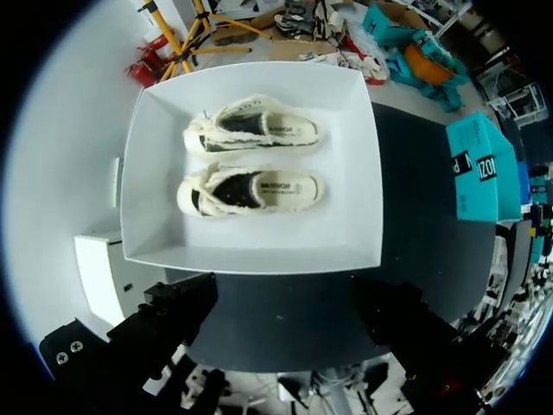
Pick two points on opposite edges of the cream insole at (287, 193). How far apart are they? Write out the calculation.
Actual span ≈ 6.4 cm
Edge pixels: (287, 171), (287, 207)
Span in pixels = 207 - 171 = 36 px
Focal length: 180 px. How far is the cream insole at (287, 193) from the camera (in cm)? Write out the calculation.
Depth = focal length · actual span / span in pixels = 180 · 6.4 / 36 = 32.0 cm
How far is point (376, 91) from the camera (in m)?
1.089
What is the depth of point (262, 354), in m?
0.352
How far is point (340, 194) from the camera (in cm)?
34.7
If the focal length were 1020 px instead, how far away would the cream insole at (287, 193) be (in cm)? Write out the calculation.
Depth = focal length · actual span / span in pixels = 1020 · 6.4 / 36 = 181.3 cm
